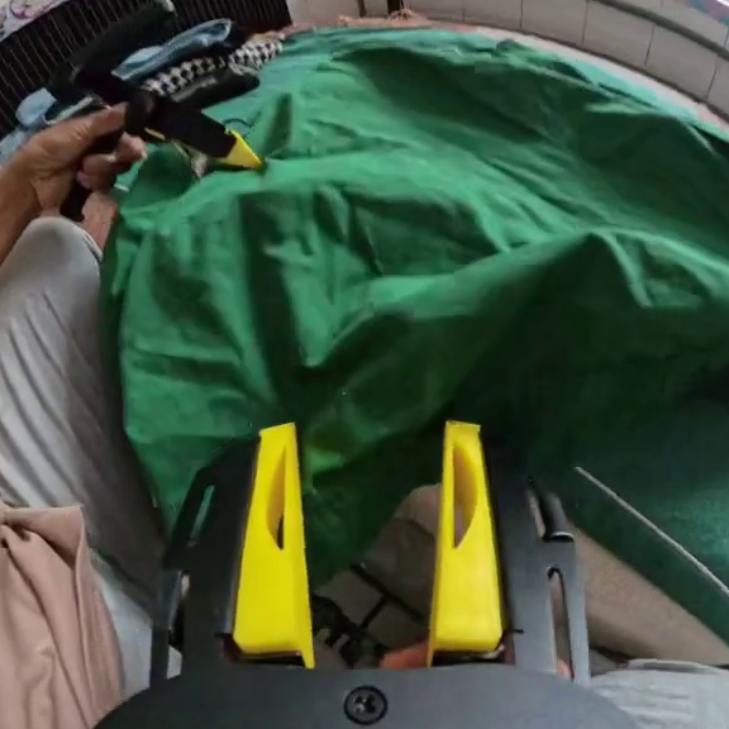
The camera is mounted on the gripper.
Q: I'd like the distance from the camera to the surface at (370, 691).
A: 3.9 cm
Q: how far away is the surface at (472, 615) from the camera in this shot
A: 5.5 cm
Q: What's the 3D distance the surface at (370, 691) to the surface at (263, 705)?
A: 1.7 cm
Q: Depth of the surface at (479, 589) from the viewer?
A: 6.0 cm
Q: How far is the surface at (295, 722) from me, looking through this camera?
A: 3.3 cm
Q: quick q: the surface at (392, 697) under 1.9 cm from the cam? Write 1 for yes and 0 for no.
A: 0
